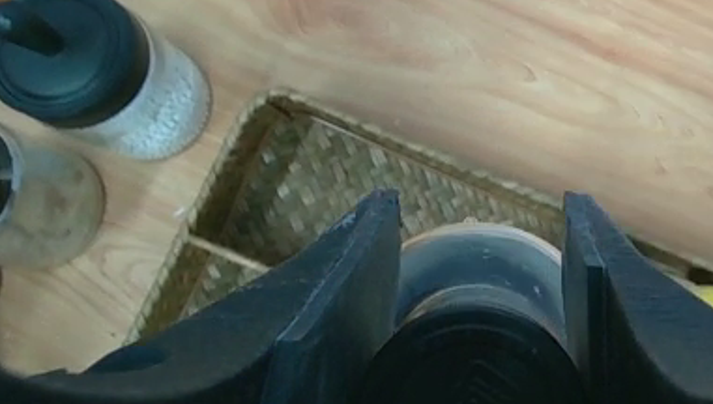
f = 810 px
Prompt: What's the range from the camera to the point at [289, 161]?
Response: 453mm.

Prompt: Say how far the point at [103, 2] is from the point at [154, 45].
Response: 34mm.

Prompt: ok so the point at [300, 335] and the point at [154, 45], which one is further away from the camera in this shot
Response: The point at [154, 45].

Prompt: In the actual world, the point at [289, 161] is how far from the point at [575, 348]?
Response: 347mm.

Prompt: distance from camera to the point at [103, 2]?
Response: 363mm.

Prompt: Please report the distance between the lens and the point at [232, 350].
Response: 82mm.

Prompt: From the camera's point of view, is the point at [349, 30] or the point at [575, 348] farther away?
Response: The point at [349, 30].

